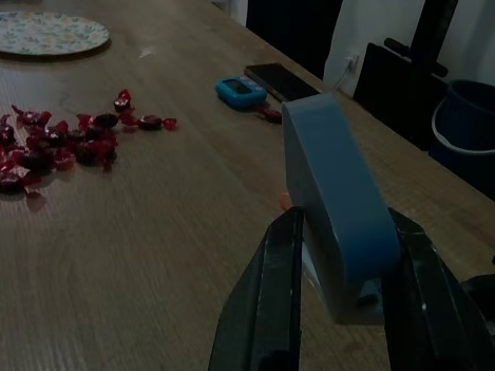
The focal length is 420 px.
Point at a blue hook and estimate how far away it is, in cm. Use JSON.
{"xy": [334, 202], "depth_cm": 8.2}
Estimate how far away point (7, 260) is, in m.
0.31
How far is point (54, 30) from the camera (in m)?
0.65
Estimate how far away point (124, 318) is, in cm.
28.6
